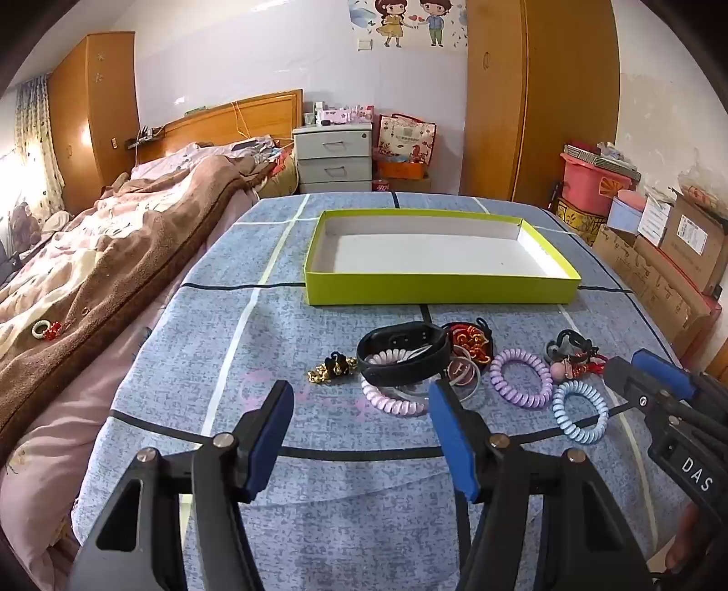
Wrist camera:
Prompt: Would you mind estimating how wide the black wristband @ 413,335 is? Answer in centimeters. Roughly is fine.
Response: 6 cm wide.

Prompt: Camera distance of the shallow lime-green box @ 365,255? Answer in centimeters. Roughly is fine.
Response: It's roughly 31 cm from the lens.

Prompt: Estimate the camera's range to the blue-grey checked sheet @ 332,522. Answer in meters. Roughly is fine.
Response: 0.11 m or so.

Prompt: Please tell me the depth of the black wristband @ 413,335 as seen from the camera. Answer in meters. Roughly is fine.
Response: It's 0.20 m away.

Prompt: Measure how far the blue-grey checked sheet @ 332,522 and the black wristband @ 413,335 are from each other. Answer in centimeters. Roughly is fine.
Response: 13 cm

